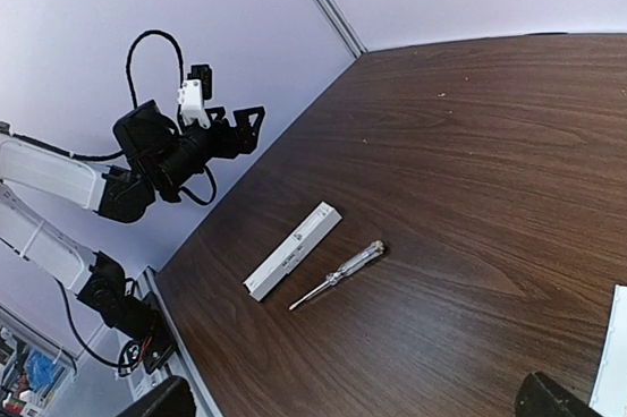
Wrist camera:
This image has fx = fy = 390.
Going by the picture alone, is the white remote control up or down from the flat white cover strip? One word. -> up
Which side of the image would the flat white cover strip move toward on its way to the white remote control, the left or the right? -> left
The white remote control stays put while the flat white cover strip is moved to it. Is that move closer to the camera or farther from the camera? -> farther
